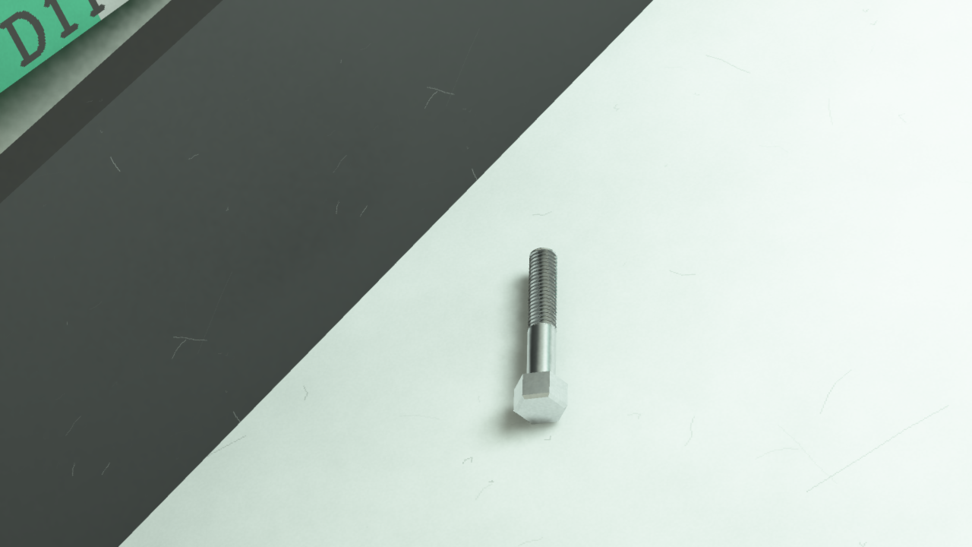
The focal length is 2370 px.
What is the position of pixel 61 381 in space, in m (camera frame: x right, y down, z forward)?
(-0.105, 0.026, 0.585)

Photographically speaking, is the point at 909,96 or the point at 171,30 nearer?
the point at 171,30

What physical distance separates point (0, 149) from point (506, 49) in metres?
0.143

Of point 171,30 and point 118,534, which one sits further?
point 118,534

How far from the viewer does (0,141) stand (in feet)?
2.120

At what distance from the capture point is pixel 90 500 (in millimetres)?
611

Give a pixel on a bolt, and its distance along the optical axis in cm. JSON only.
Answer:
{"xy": [541, 377], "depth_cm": 61.8}

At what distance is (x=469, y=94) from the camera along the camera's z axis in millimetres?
667

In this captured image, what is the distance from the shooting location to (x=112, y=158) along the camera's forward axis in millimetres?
568

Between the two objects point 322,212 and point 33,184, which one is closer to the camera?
point 33,184

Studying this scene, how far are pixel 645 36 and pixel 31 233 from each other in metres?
0.226

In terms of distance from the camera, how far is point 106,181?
569 mm

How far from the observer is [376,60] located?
63.0 cm

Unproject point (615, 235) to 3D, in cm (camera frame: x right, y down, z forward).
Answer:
(3.6, -1.0, 66.1)

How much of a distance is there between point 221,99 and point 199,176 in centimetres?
2.0

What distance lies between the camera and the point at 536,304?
2.094 ft

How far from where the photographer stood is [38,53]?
61.3 centimetres
